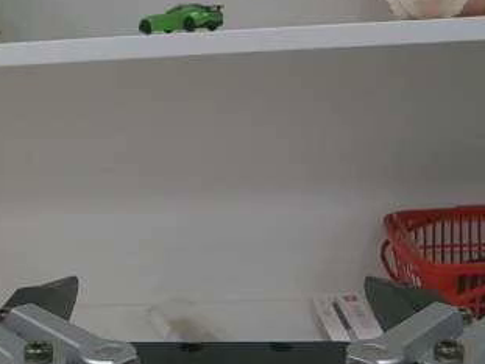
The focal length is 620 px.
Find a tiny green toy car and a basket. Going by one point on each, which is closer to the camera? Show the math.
Tiny green toy car: pixel (186, 17), depth ≈ 53.6 cm
Basket: pixel (426, 263), depth ≈ 59.5 cm
Depths: 53.6 < 59.5
Closer to the camera: tiny green toy car
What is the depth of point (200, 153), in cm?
75.5
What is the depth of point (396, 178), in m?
0.749
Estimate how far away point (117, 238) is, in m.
0.782
